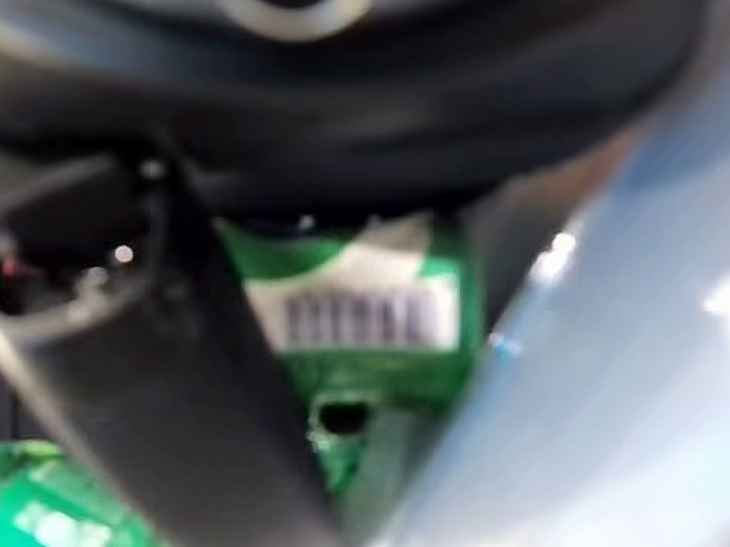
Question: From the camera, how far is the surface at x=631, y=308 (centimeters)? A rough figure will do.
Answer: about 9 centimeters

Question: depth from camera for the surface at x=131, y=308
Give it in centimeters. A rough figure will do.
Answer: about 4 centimeters

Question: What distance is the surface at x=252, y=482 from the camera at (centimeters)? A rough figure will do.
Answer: about 7 centimeters

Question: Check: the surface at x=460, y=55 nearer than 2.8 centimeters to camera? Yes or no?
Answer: no

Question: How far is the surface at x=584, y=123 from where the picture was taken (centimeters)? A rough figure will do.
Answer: about 7 centimeters

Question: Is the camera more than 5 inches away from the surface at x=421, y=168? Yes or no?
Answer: no

